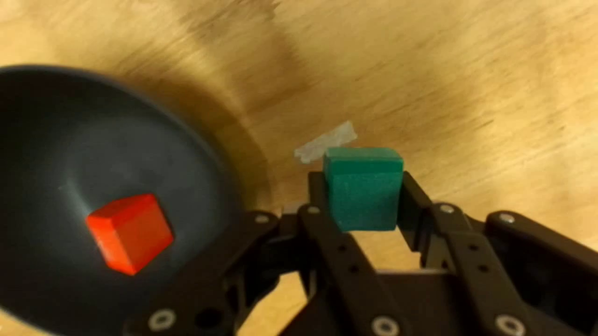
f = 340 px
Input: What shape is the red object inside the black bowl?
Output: The red object is shaped like a cube.
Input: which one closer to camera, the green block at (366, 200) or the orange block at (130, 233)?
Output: The green block
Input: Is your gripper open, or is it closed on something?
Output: My gripper is closed on a green block.
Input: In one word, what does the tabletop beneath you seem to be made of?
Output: Wood
